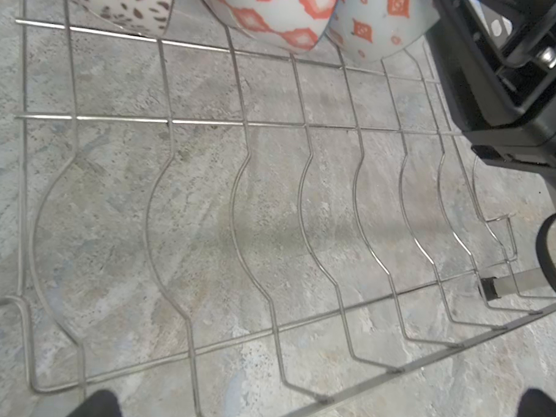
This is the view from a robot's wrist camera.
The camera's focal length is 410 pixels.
For the spot at (541, 73) versus the spot at (514, 253), the deeper object is the spot at (514, 253).
The 3D distance between the spot at (460, 339) and the spot at (71, 316) comes to 23.7 cm.
Measured from the camera, the farther of the spot at (525, 129) and the spot at (536, 355) is the spot at (536, 355).
